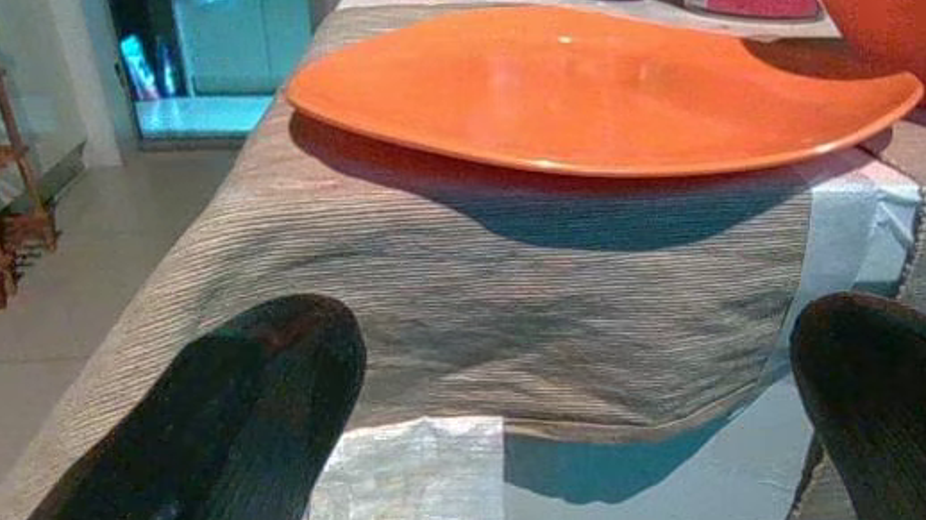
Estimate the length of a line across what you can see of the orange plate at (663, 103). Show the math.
Real size ≈ 20.8 cm
Opposite edges: (319, 60), (878, 131)
Size in the image = √((878 − 319)² + (131 − 60)²) = 563 px
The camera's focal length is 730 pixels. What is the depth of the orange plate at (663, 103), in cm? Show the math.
Distance from the camera = focal length × real size ÷ size in the image = 730 × 20.8 ÷ 563 = 27.0 cm
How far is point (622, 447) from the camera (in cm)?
30.3
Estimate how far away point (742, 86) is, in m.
0.310
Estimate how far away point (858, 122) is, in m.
0.236
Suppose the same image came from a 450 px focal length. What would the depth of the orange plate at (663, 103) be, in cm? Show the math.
Distance from the camera = focal length × real size ÷ size in the image = 450 × 20.8 ÷ 563 = 16.6 cm
